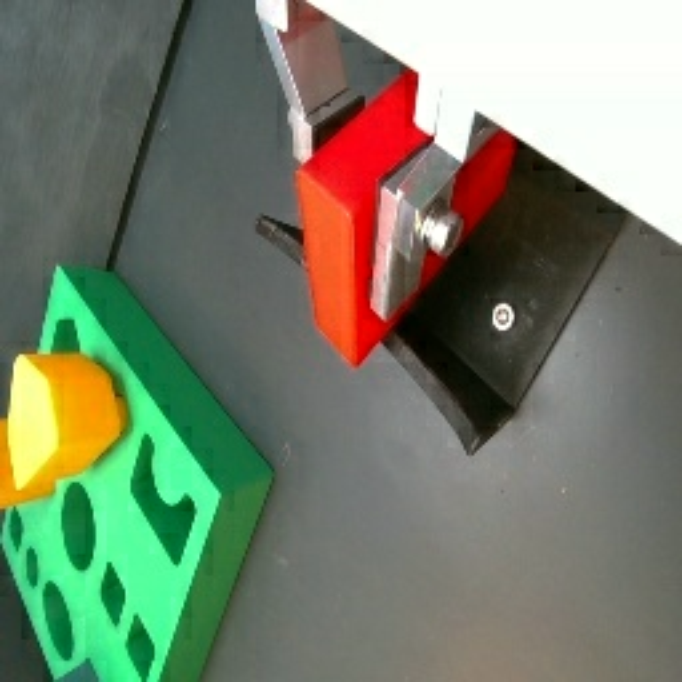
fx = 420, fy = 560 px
### Camera-to-surface at <185, 206> range? Answer in a sentence.
The camera sees the surface at <185, 206> at a depth of 33.5 centimeters.

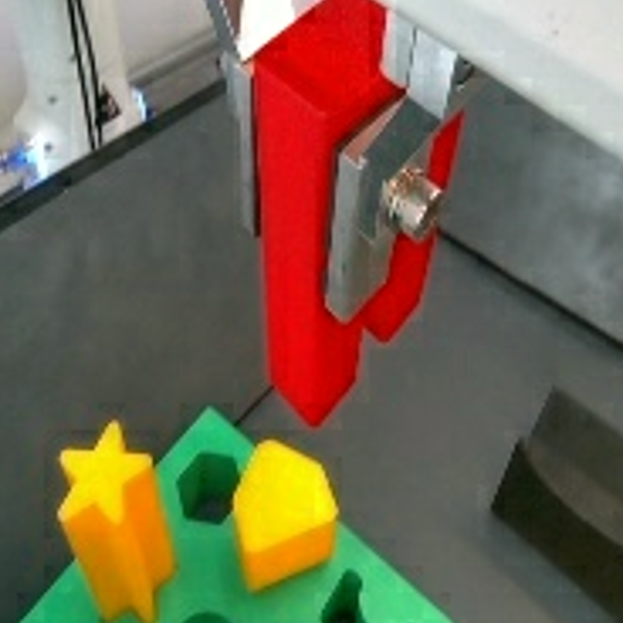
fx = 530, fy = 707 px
### Camera-to-surface at <76, 96> range? Answer in a sentence.
The camera sees the surface at <76, 96> at a depth of 56.4 centimeters.

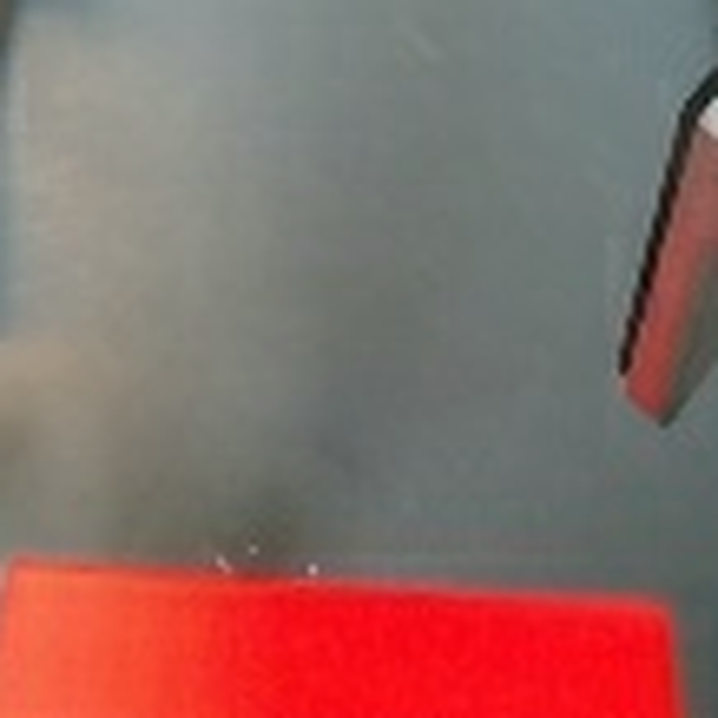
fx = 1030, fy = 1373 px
### Camera-to-surface at <642, 62> range? Answer in a sentence.
The camera sees the surface at <642, 62> at a depth of 29.1 centimeters.

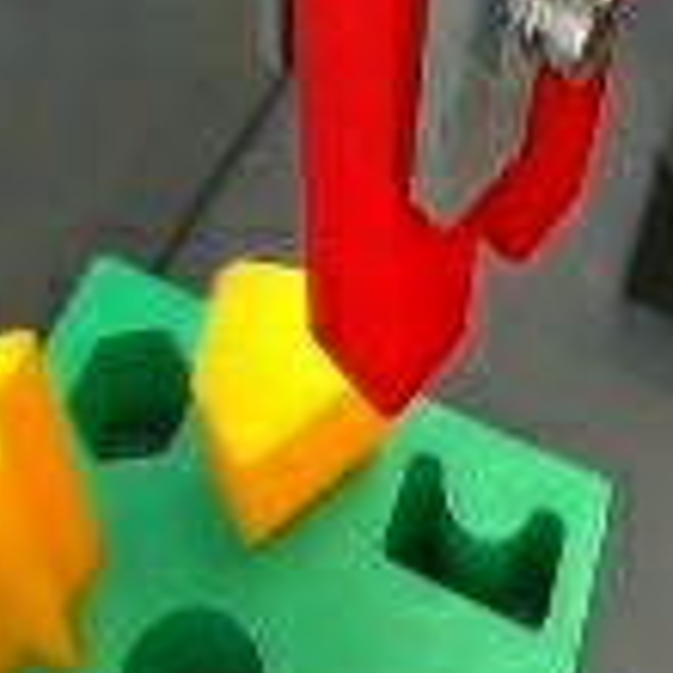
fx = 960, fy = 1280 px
### Camera-to-surface at <370, 486> range? Answer in a sentence.
The camera sees the surface at <370, 486> at a depth of 36.9 centimeters.

